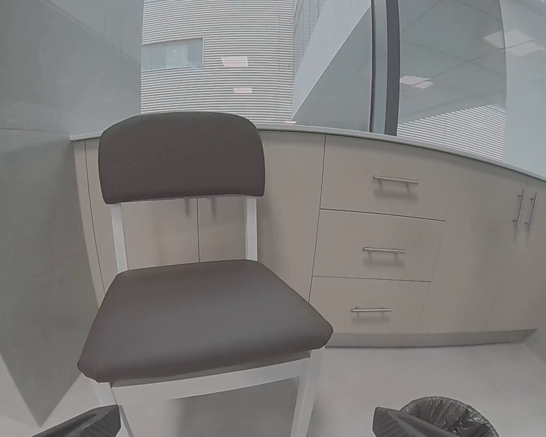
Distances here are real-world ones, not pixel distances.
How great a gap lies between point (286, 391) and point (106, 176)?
2.658ft

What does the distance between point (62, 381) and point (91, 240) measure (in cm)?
48.8

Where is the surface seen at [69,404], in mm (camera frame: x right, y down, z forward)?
(-631, 549, 565)

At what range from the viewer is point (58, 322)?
628 mm

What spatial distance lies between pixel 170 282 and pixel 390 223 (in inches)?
27.43

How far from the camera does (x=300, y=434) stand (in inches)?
17.25

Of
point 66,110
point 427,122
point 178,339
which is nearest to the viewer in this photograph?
point 178,339

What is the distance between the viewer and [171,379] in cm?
30.4

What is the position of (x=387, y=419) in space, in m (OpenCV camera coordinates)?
(0.044, 0.069, 0.077)

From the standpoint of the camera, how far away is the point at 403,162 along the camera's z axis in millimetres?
828

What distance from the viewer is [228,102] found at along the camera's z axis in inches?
55.06

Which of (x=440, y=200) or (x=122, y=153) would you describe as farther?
(x=440, y=200)

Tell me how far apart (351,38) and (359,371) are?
154.7 centimetres

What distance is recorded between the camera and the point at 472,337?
1040 mm

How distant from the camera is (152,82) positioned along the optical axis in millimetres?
1328

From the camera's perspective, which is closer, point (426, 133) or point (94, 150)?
point (94, 150)

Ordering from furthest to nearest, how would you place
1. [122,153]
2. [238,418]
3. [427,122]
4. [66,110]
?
[427,122] → [66,110] → [238,418] → [122,153]

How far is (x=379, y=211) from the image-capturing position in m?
0.857

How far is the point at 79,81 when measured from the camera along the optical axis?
0.754 m

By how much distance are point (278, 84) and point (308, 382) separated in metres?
1.395

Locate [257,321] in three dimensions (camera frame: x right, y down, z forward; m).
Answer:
(-0.022, 0.151, 0.380)

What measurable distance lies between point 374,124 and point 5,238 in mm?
1506

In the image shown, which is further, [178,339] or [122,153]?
[122,153]
